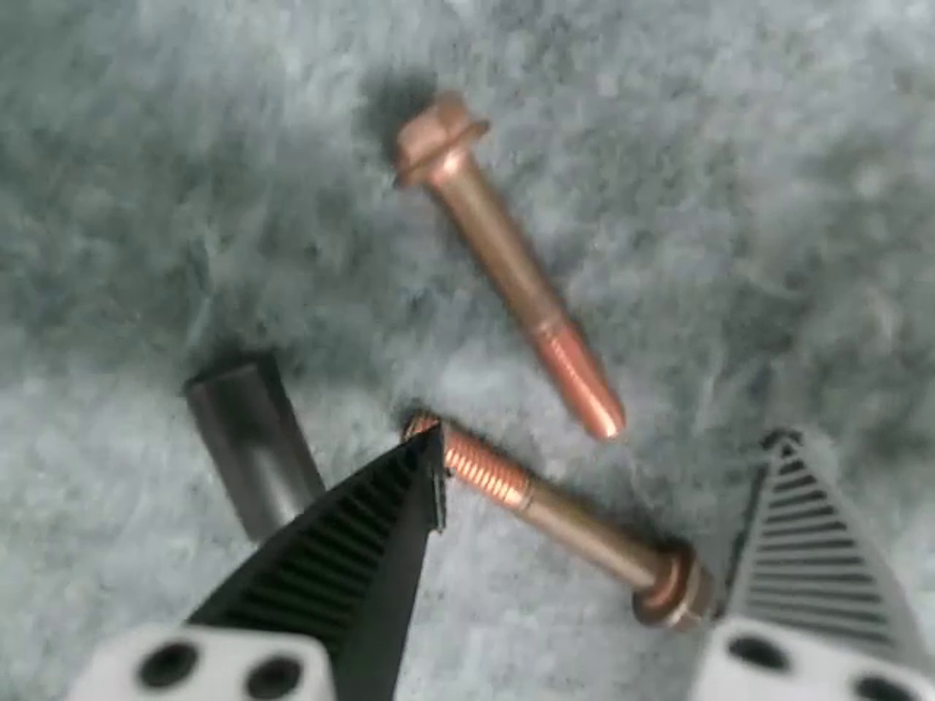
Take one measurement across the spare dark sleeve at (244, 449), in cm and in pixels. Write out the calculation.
Actual size ~ 1.7 cm
Opposite edges: (214, 461), (299, 428)
Size in the image = sqrt((299 - 214)**2 + (461 - 428)**2) = 91 px
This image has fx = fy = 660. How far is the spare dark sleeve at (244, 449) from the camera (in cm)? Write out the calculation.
Distance from the camera = focal length * actual size / size in the image = 660 * 1.7 / 91 = 12.3 cm
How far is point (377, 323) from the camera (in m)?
0.136
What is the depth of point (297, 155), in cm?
12.9
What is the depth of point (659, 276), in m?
0.140
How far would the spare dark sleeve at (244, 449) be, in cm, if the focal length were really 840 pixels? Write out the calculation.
Distance from the camera = focal length * actual size / size in the image = 840 * 1.7 / 91 = 15.7 cm
